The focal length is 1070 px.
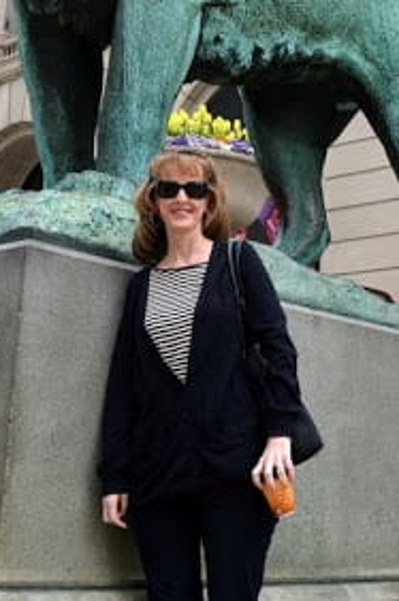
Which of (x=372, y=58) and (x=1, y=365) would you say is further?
(x=372, y=58)

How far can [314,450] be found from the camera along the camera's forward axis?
111 inches

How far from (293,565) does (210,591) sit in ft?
2.75

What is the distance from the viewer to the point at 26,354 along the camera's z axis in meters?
2.89

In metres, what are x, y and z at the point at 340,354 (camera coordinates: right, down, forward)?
(0.51, 0.19, 3.94)

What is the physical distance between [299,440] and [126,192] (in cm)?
108

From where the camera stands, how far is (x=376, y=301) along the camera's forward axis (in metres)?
4.41

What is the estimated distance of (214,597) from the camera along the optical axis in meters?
2.87

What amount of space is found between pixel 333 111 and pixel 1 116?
61.9 feet

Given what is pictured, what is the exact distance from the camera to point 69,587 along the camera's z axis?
9.60 feet

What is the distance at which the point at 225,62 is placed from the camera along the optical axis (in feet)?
13.2

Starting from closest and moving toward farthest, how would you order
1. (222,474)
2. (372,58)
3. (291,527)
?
(222,474) < (291,527) < (372,58)

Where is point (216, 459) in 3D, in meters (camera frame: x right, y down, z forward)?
(0.04, 0.40, 2.79)

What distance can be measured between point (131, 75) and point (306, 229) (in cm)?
184

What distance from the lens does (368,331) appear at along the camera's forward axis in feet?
13.5

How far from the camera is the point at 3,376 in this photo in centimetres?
289

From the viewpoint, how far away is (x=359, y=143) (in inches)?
620

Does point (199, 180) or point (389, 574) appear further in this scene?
point (389, 574)

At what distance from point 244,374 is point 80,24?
167cm

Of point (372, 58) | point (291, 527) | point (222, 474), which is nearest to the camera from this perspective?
point (222, 474)

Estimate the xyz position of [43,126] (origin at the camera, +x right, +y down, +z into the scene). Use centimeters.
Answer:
(-60, -67, 405)

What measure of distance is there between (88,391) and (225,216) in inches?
25.0
